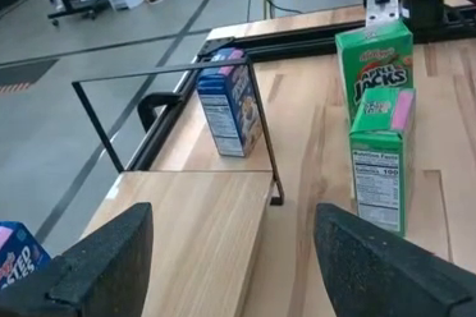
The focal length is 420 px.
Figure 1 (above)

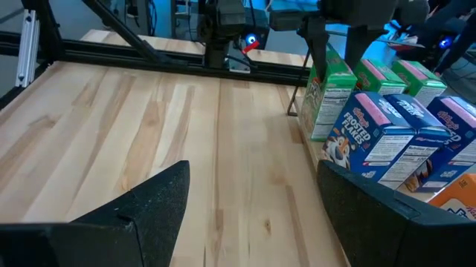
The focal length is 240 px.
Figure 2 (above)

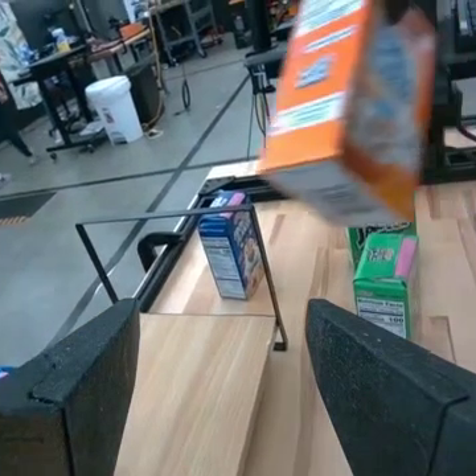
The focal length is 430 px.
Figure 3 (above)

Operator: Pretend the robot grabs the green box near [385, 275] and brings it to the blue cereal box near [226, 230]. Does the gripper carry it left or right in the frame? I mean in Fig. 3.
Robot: left
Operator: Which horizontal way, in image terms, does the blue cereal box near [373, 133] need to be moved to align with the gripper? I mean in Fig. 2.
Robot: left
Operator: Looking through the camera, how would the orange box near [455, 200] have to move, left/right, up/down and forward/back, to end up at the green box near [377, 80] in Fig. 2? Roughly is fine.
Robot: 8 millimetres to the left; 134 millimetres up; 110 millimetres forward
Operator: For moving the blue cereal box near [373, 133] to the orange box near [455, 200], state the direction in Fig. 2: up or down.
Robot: down
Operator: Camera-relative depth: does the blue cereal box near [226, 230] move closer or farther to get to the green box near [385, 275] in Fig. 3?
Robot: closer
